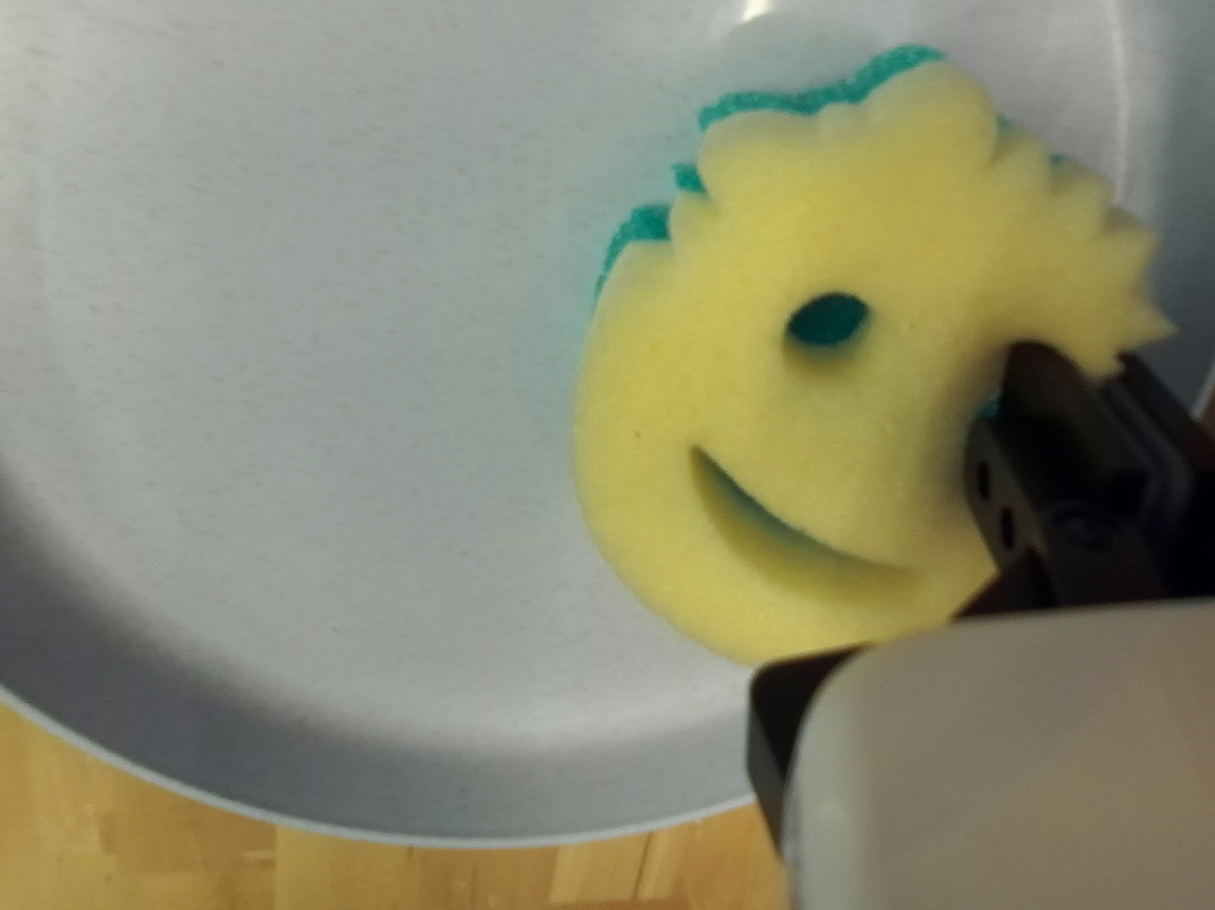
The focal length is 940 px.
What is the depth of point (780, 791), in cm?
8.9
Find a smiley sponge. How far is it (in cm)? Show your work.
Location: (803, 397)
Opposite edges: (658, 614), (1011, 127)
Size in pixels = sqrt((1011 - 658)**2 + (614 - 127)**2) = 601 px
True size ~ 9.7 cm
Depth = focal length * true size / size in pixels = 940 * 9.7 / 601 = 15.2 cm
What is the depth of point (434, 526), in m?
0.194
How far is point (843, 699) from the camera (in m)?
0.075
